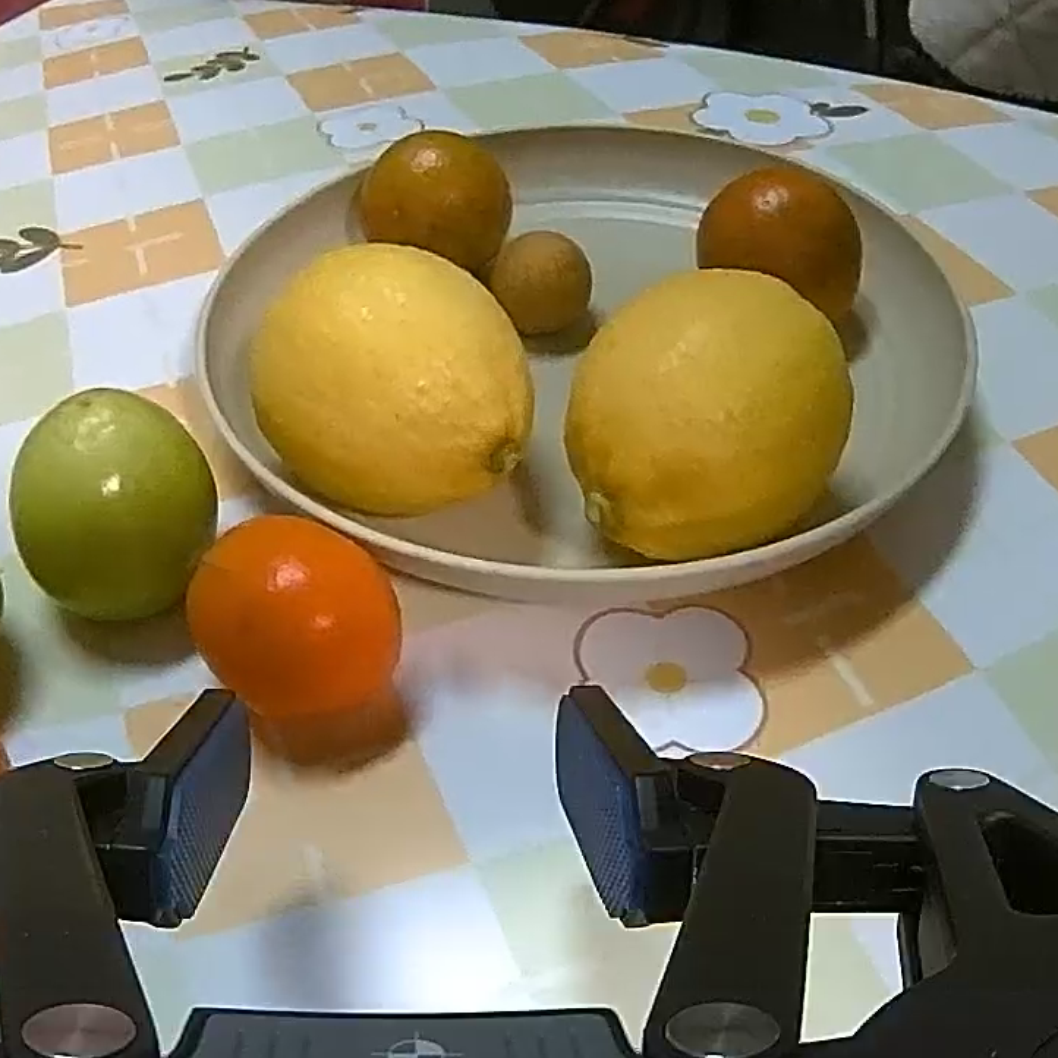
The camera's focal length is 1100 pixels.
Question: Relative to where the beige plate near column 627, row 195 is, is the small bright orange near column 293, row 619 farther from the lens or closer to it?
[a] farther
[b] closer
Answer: b

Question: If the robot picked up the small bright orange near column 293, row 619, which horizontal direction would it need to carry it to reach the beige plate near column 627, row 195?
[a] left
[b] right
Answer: b

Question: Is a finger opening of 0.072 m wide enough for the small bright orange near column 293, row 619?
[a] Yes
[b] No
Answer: a

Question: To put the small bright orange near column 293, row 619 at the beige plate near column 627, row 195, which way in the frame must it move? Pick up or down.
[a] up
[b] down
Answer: a

